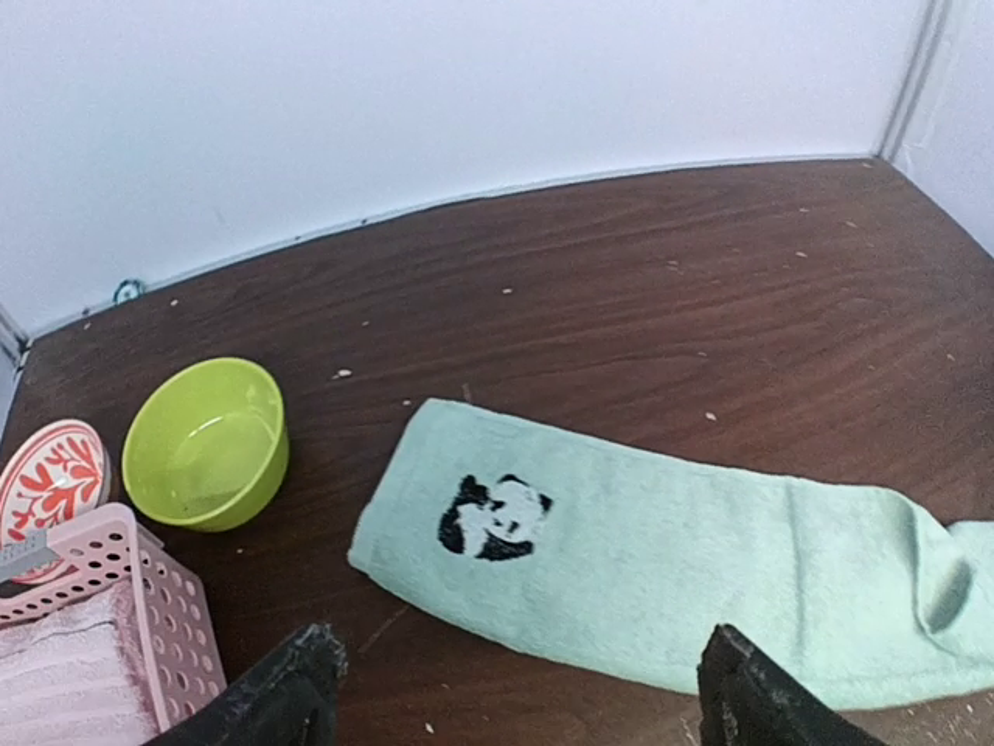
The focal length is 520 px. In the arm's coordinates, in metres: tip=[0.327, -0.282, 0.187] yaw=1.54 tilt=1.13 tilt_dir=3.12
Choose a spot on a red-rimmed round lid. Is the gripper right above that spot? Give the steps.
Red-rimmed round lid: pixel (56, 477)
Going straight down, the gripper lands at: (523, 720)
Gap right in the picture ≈ -0.330 m
Gap up in the picture ≈ 0.105 m
Picture right, in the arm's axes = (cos(yaw), sin(yaw)) = (cos(1.54), sin(1.54)) = (0.031, 1.000)
Picture up, in the arm's axes = (-sin(yaw), cos(yaw)) = (-1.000, 0.031)
Move = gap right · picture right + gap up · picture up = -0.330 · (0.031, 1.000) + 0.105 · (-1.000, 0.031) = (-0.115, -0.327) m
Target = tip + move = (0.327, -0.282) + (-0.115, -0.327) = (0.212, -0.609) m
Length of the move = √((-0.115)² + (-0.327)²) = 0.347 m
Lined up (within 0.02 m)? 0.347 ≥ 0.02, so no
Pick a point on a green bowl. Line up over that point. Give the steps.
Green bowl: pixel (205, 457)
Going straight down, the gripper lands at: (523, 720)
Gap right in the picture ≈ -0.206 m
Gap up in the picture ≈ 0.139 m
Picture right, in the arm's axes = (cos(yaw), sin(yaw)) = (cos(1.54), sin(1.54)) = (0.031, 1.000)
Picture up, in the arm's axes = (-sin(yaw), cos(yaw)) = (-1.000, 0.031)
Move = gap right · picture right + gap up · picture up = -0.206 · (0.031, 1.000) + 0.139 · (-1.000, 0.031) = (-0.145, -0.202) m
Target = tip + move = (0.327, -0.282) + (-0.145, -0.202) = (0.182, -0.484) m
Length of the move = √((-0.145)² + (-0.202)²) = 0.249 m
Lined up already (within 0.02 m)? 0.249 ≥ 0.02, so no
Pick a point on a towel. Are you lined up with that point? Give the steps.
Towel: pixel (570, 547)
Going straight down, the gripper lands at: (523, 720)
Gap right in the picture ≈ 0.026 m
Gap up in the picture ≈ 0.094 m
Picture right, in the arm's axes = (cos(yaw), sin(yaw)) = (cos(1.54), sin(1.54)) = (0.031, 1.000)
Picture up, in the arm's axes = (-sin(yaw), cos(yaw)) = (-1.000, 0.031)
Move = gap right · picture right + gap up · picture up = 0.026 · (0.031, 1.000) + 0.094 · (-1.000, 0.031) = (-0.093, 0.029) m
Target = tip + move = (0.327, -0.282) + (-0.093, 0.029) = (0.234, -0.253) m
Length of the move = √((-0.093)² + 0.029²) = 0.097 m
Lined up (within 0.02 m)? 0.097 ≥ 0.02, so no
